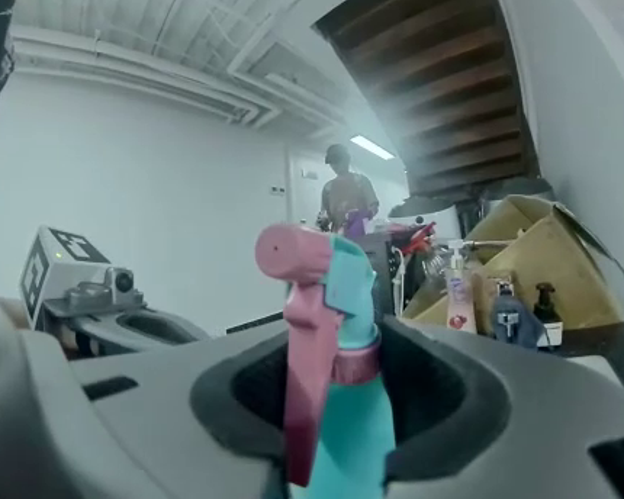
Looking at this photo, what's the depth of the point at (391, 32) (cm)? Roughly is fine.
102 centimetres
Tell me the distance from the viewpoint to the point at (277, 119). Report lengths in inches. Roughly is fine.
94 inches
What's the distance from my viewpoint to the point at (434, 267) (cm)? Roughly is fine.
71 centimetres
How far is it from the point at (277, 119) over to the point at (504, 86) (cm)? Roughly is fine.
239 centimetres
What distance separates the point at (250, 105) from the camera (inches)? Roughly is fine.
73 inches
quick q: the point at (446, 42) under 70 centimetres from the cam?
Nope
